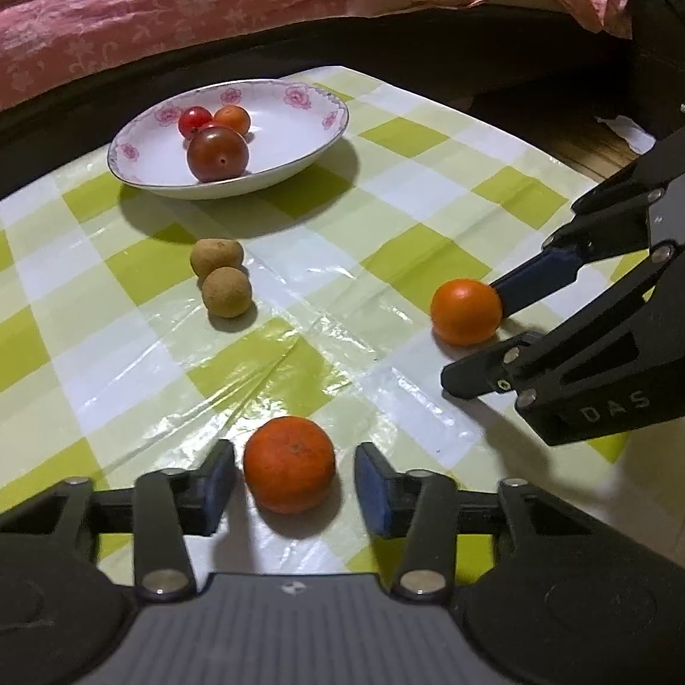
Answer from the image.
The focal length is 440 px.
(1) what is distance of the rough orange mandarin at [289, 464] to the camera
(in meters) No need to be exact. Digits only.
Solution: 0.14
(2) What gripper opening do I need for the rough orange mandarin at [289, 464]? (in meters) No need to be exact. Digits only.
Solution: 0.03
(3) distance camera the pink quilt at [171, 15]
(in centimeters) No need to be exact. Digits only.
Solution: 32
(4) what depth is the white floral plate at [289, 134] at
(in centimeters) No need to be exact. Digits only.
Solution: 32
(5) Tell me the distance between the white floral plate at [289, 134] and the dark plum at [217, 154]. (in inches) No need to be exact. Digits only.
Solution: 4
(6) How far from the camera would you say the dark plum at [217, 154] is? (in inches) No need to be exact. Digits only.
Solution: 10
